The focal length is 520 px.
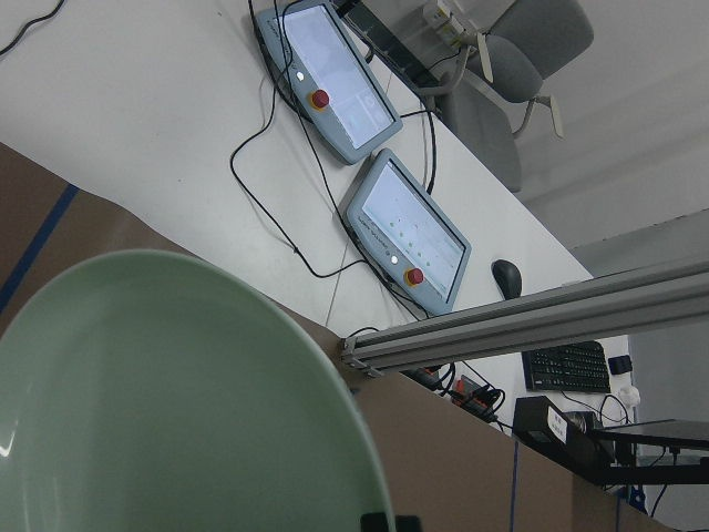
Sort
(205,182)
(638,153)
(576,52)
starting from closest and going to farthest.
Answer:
(205,182) → (576,52) → (638,153)

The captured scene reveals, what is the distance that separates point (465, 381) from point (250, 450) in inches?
32.90

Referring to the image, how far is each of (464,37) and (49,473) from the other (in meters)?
1.961

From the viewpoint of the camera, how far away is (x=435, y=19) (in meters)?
2.248

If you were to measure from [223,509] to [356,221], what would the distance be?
0.691 metres

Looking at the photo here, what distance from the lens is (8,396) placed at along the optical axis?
0.710ft

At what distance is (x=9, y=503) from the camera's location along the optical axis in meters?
0.213

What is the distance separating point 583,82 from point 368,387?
7.058 feet

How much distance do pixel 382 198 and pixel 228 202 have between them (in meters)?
0.310

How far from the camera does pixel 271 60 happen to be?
2.899 feet

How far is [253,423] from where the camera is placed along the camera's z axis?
21.9cm

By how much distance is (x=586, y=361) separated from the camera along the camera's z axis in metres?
1.387

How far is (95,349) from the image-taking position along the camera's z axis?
226 mm

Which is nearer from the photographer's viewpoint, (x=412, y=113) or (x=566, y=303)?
(x=566, y=303)

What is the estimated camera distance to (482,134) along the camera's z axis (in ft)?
6.680

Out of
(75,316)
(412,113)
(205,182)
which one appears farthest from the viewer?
(412,113)

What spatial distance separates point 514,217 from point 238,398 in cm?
124.8

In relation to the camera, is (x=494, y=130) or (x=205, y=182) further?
(x=494, y=130)

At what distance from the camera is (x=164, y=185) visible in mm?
692

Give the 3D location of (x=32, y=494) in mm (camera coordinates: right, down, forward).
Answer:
(-137, 96, 218)

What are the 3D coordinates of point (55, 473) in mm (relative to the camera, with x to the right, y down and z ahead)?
(-129, 88, 221)

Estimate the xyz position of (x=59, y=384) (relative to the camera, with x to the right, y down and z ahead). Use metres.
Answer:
(-0.129, 0.050, 0.224)

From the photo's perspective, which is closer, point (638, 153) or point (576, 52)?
point (576, 52)
